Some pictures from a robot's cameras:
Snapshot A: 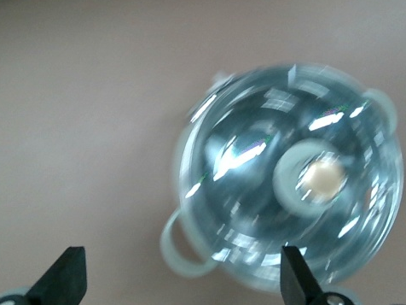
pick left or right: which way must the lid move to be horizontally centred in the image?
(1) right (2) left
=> 2
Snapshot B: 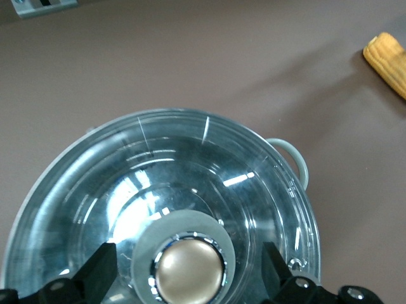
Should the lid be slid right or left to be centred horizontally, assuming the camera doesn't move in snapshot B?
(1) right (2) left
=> 1
